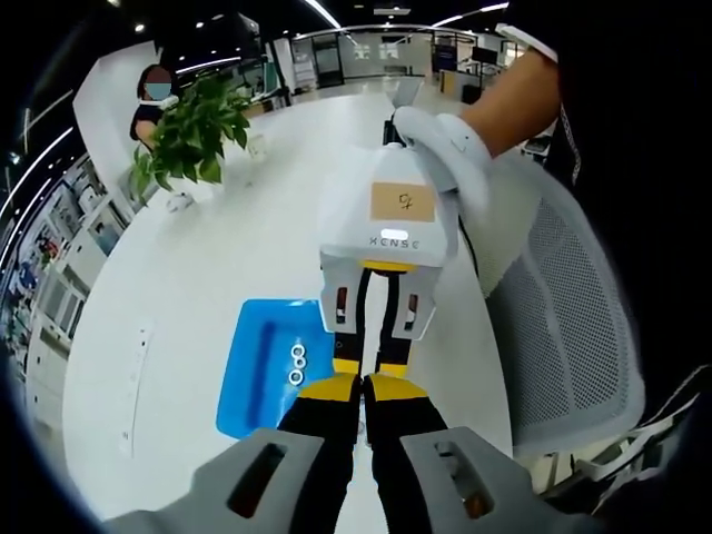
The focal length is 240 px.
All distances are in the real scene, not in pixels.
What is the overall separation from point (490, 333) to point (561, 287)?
110 mm

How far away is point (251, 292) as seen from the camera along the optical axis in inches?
13.48

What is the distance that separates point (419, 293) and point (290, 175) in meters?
0.534

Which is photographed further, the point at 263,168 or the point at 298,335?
the point at 263,168

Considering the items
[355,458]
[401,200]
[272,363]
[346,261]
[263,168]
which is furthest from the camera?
[263,168]

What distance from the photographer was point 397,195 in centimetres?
8.8

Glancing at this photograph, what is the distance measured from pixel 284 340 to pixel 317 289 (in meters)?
0.088

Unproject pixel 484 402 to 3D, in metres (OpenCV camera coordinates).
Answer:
(0.140, 0.151, 0.208)

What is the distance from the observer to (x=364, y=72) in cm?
425.5

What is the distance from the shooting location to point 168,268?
406 millimetres

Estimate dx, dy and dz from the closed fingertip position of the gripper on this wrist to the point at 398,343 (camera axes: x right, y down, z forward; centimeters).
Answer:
(2.4, -0.3, 5.2)

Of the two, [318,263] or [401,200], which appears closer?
[401,200]

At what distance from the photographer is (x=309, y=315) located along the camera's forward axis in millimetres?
276

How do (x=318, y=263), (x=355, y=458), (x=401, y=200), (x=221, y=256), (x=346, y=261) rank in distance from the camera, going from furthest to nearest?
(x=221, y=256), (x=318, y=263), (x=355, y=458), (x=346, y=261), (x=401, y=200)

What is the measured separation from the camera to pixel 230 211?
49.9 cm

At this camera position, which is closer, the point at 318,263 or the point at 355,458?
the point at 355,458

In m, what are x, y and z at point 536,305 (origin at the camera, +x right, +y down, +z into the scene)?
(0.230, 0.048, 0.243)

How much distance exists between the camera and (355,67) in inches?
162.53

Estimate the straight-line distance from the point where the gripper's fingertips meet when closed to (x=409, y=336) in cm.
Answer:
6.1

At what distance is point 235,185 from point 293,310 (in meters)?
0.523

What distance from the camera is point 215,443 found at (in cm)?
19.5

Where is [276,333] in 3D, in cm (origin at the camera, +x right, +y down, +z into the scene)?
(-11.3, 8.5, 29.1)

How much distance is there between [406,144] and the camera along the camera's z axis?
107 mm

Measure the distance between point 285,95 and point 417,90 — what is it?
113.3 centimetres

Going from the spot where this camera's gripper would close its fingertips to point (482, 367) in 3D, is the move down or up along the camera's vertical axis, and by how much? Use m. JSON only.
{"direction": "down", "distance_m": 0.059}

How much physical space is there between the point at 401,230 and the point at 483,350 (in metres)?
0.239

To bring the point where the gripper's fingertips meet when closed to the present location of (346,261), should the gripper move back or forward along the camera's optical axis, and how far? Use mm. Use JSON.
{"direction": "forward", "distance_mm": 41}
